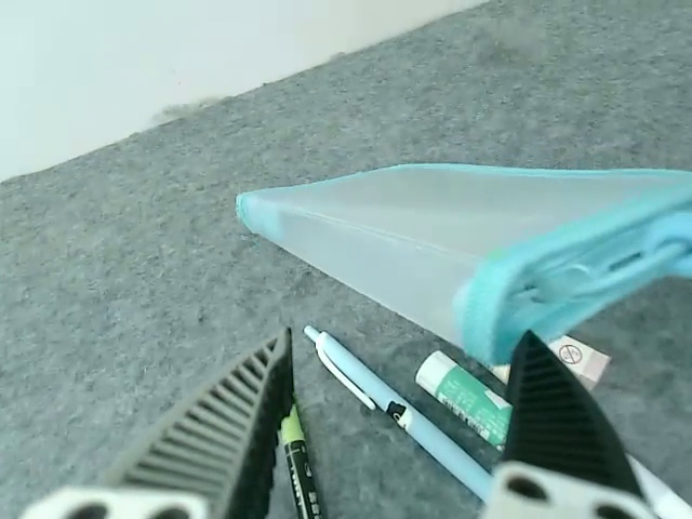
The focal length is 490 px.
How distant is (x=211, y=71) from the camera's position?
15.71 inches

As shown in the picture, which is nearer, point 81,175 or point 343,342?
point 343,342

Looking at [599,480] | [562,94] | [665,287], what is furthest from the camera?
[562,94]

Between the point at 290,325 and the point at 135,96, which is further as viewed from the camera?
the point at 135,96

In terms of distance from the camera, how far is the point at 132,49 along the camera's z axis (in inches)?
14.79

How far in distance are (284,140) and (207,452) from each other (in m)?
0.285

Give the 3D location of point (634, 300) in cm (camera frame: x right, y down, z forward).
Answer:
(13.7, 1.7, 23.1)

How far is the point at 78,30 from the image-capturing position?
35.0 centimetres

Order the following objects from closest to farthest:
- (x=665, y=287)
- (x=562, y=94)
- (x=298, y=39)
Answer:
(x=665, y=287), (x=562, y=94), (x=298, y=39)

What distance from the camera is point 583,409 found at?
9.1cm

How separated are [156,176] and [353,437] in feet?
0.760

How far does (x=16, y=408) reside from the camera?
0.856ft

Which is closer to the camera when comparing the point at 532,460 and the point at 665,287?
the point at 532,460

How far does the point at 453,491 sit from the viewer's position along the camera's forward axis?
0.660 ft

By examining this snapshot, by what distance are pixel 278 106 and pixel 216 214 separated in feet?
0.345

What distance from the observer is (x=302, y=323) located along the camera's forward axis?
10.13 inches

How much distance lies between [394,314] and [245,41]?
10.71 inches

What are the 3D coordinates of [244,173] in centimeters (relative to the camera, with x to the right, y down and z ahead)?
(-6.7, -6.1, 33.1)

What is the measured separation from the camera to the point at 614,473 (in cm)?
7.5

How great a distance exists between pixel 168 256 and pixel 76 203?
99 millimetres

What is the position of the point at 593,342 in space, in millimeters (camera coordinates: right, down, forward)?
(114, 36, 224)

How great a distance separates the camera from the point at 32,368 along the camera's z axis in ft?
0.897

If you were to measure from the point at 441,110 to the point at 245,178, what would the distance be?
13.9 cm
